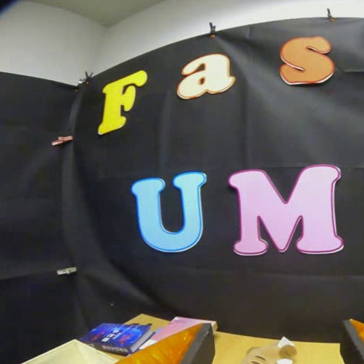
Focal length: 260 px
Prompt: what depth is the point at (344, 218) at
A rough figure will do.
Response: The camera is 656 millimeters from the point at (344, 218).

Prompt: what depth is the point at (102, 194) at
A rough figure will do.
Response: The camera is 1218 millimeters from the point at (102, 194).

Prompt: what depth is the dark blue book at pixel (117, 338) at
A rough figure will do.
Response: The camera is 712 millimeters from the dark blue book at pixel (117, 338).

Prompt: what depth is the point at (170, 64) at
A rough figure will do.
Response: The camera is 1093 millimeters from the point at (170, 64).

Prompt: what depth is the point at (348, 40) at
A rough figure will do.
Response: The camera is 691 millimeters from the point at (348, 40).

